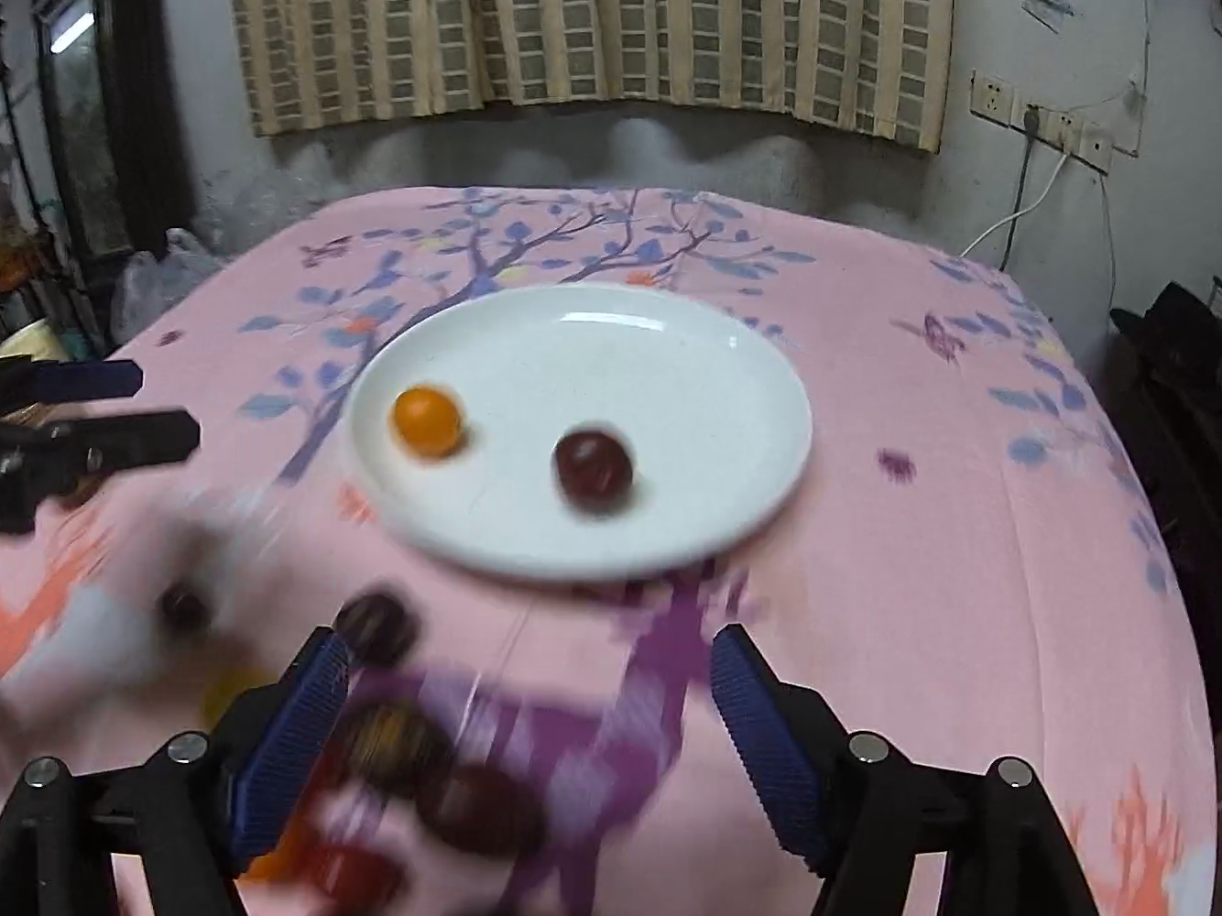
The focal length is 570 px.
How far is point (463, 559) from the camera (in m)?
0.224
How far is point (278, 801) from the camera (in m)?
0.072
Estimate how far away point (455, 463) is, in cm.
30.1
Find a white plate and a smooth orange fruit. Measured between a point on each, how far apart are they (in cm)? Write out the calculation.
White plate: pixel (708, 405), depth ~ 31.7 cm
Smooth orange fruit: pixel (428, 418), depth ~ 28.1 cm
Gap in the image plane ~ 15.6 cm
Depth gap = 31.7 - 28.1 = 3.6 cm
Straight-line distance = sqrt(gap in the image plane**2 + depth gap**2) = sqrt(15.6**2 + 3.6**2) = 16.0 cm
